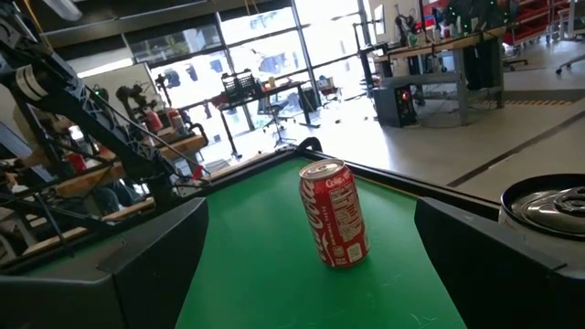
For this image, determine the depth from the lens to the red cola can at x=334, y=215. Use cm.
Maybe 32.5cm.
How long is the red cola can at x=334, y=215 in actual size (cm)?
I'd guess 12.6cm.
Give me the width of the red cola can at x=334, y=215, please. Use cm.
It's about 6.1cm across.
